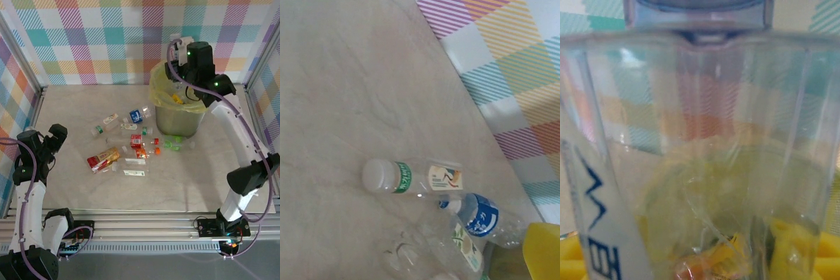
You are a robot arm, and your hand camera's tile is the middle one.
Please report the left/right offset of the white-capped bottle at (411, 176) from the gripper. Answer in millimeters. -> 36 to the right
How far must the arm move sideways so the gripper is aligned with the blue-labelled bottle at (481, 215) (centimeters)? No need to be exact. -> 15 to the right
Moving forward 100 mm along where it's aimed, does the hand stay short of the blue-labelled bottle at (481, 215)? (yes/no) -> yes
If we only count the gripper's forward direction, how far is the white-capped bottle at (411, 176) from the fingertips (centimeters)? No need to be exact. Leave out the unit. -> 22
